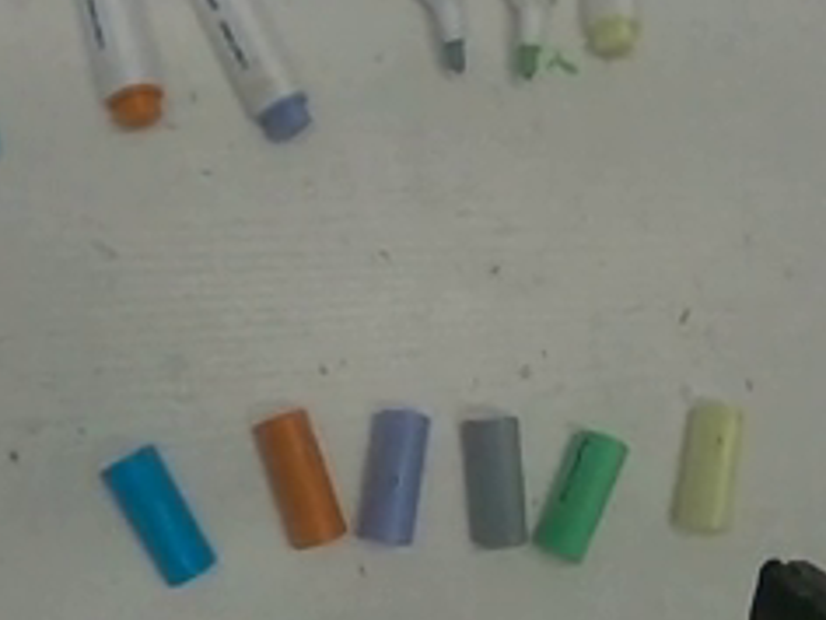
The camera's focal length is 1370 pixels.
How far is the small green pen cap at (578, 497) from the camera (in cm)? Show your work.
True size ≈ 3.1 cm
Edges: (555, 556), (604, 436)
Size in the image = √((604 − 555)² + (556 − 436)²) = 130 px
Depth = focal length × true size ÷ size in the image = 1370 × 3.1 ÷ 130 = 32.7 cm
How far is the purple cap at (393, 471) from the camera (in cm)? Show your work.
True size ≈ 3.0 cm
Edges: (384, 540), (402, 412)
Size in the image = √((402 − 384)² + (540 − 412)²) = 129 px
Depth = focal length × true size ÷ size in the image = 1370 × 3.0 ÷ 129 = 31.9 cm
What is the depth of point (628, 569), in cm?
33.2
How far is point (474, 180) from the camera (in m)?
0.329
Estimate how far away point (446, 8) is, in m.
0.326
